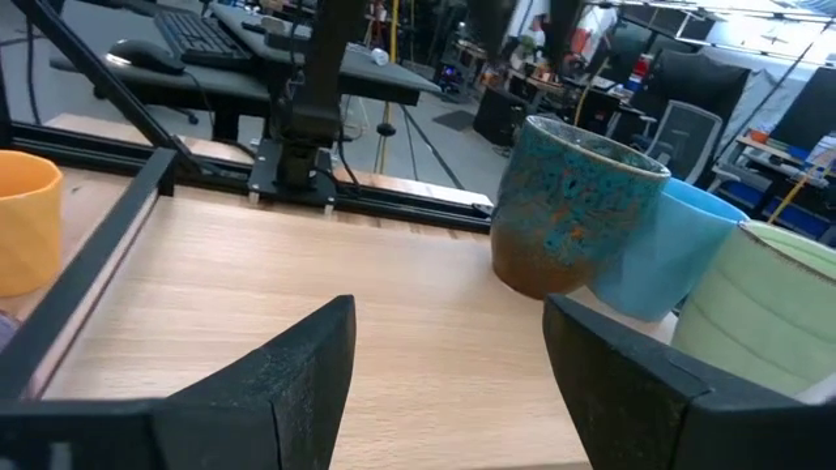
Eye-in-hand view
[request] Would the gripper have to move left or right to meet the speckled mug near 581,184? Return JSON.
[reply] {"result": "right"}
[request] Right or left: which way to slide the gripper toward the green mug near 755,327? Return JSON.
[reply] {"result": "right"}
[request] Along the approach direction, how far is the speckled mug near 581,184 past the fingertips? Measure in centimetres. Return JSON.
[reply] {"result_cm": 15.0}
